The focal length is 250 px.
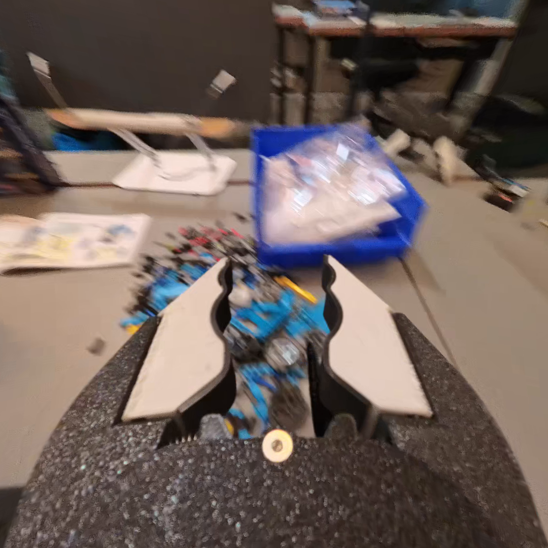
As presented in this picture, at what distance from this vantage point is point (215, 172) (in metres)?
0.580

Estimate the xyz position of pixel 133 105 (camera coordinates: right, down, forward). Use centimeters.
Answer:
(-22.3, -26.8, 42.4)

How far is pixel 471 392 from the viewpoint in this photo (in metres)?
0.063

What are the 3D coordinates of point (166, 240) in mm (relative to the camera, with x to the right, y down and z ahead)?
(-178, -54, 428)

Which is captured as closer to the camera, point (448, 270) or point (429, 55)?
point (448, 270)

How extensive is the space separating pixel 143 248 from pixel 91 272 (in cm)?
7.8

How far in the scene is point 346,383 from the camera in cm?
6.6

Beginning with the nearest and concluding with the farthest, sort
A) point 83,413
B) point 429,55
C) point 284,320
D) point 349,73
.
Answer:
point 83,413 < point 284,320 < point 429,55 < point 349,73

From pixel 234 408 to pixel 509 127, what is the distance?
0.828 meters

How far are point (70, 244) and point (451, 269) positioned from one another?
59.1 centimetres

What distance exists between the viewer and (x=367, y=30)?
43.61 inches

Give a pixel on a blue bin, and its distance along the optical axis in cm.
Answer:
(335, 205), 32.4 cm

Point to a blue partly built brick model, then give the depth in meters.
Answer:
(263,319), 0.309 meters

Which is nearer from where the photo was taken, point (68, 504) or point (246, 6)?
point (68, 504)

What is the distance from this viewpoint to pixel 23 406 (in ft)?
0.835

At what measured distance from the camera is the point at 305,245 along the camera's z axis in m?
0.337

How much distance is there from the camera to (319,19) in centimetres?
145.6

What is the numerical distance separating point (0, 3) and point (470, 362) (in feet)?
2.631

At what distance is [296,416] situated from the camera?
0.759 feet
